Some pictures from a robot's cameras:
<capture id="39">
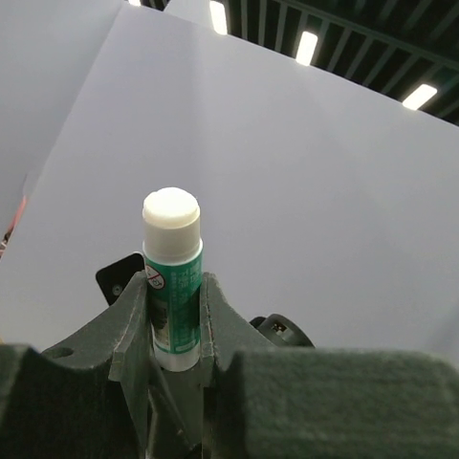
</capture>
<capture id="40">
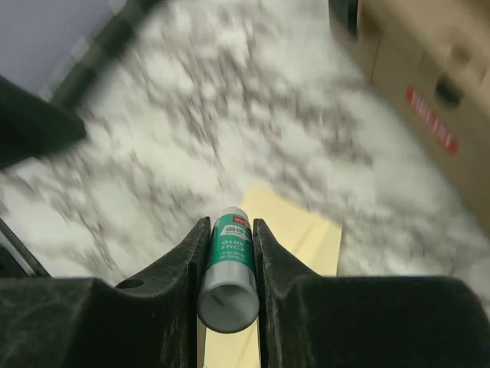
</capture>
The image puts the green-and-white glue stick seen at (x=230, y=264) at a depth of 104 mm.
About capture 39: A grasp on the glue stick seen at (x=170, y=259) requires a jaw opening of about 18 mm.
